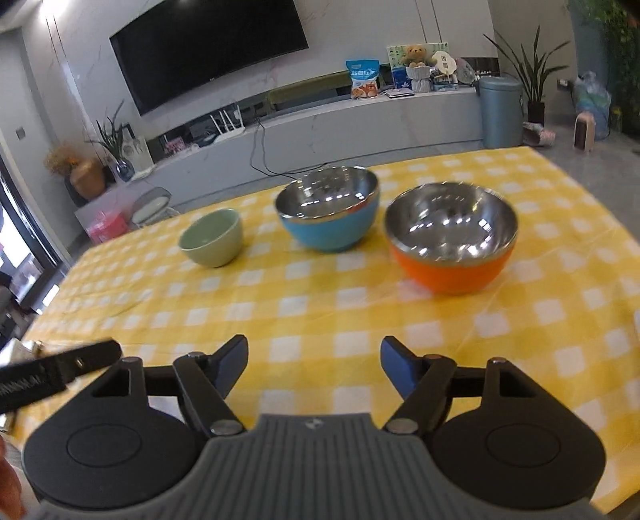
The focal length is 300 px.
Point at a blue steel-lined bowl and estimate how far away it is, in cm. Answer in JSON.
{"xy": [319, 206], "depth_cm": 37.9}
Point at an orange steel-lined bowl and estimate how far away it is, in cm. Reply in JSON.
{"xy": [450, 233], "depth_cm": 27.5}
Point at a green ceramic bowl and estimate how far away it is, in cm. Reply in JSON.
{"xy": [221, 241], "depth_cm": 36.6}
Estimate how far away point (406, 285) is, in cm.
29.4
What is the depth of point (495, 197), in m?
0.248
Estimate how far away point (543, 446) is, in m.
0.041
